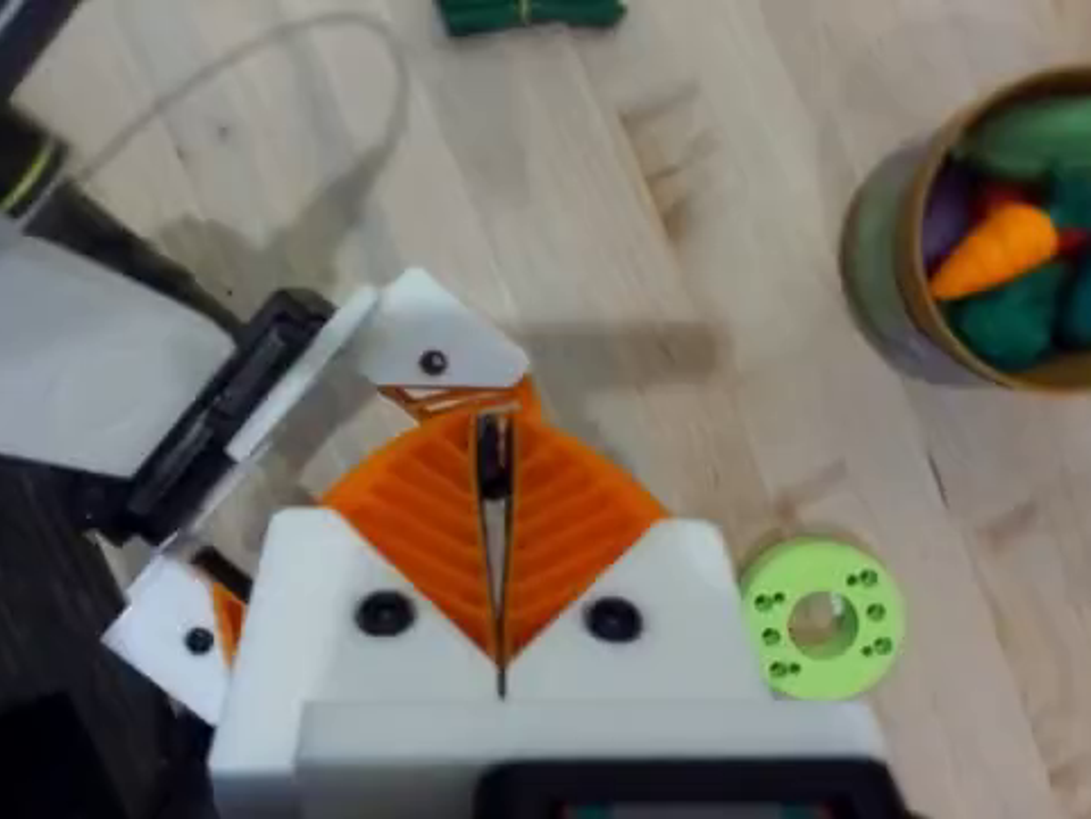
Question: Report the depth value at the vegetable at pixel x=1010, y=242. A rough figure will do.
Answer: 14 in.

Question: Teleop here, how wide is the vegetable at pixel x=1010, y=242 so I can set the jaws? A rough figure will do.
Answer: 1 in.

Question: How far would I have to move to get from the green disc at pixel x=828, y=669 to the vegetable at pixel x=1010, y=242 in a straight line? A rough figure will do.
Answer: 9 in.

